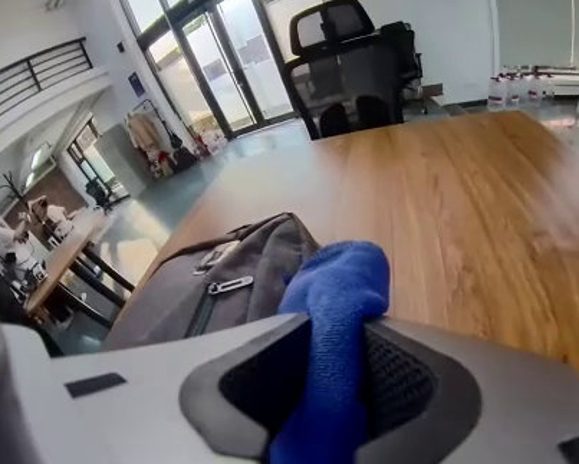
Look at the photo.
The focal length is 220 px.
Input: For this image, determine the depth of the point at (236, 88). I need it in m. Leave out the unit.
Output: 3.557
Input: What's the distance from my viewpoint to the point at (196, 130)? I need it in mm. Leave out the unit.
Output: 4339
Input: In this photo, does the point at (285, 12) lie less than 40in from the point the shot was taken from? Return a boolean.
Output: False
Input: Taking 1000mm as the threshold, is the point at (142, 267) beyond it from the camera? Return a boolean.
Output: True
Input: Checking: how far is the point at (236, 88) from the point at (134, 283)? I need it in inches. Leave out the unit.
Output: 139.9
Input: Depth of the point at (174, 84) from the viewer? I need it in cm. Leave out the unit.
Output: 367.9
